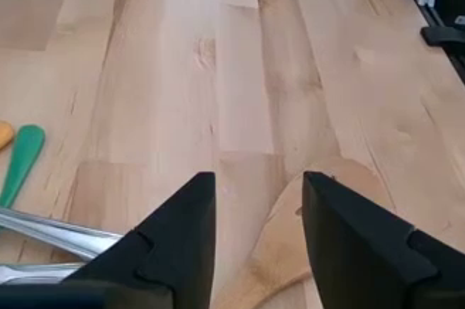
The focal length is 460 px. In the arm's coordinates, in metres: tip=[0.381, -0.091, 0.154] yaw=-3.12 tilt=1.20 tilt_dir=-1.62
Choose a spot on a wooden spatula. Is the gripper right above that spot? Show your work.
Wooden spatula: pixel (279, 261)
Where the gripper would land: below the image
Gap right in the image ≈ 0.054 m
Gap up in the image ≈ 0.078 m
Image right, in the arm's axes = (cos(yaw), sin(yaw)) = (cos(-3.12), sin(-3.12)) = (-1.000, -0.022)
Image up, in the arm's axes = (-sin(yaw), cos(yaw)) = (0.022, -1.000)
Move = gap right × image right + gap up × image up = 0.054 × (-1.000, -0.022) + 0.078 × (0.022, -1.000) = (-0.052, -0.079) m
New position = tip + move = (0.381, -0.091) + (-0.052, -0.079) = (0.329, -0.170) m
Length of the move = √((-0.052)² + (-0.079)²) = 0.095 m
Lined up (within 0.02 m)? 0.095 ≥ 0.02, so no
